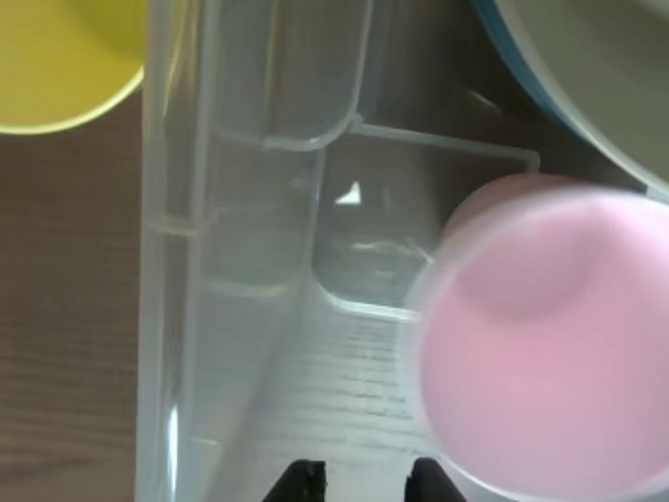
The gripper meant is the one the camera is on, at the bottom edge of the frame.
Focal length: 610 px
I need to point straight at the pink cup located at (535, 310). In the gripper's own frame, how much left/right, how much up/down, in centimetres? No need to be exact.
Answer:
right 6 centimetres and down 3 centimetres
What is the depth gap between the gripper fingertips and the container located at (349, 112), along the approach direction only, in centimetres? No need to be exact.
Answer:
14 centimetres
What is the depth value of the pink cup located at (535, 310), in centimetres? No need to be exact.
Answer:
21 centimetres
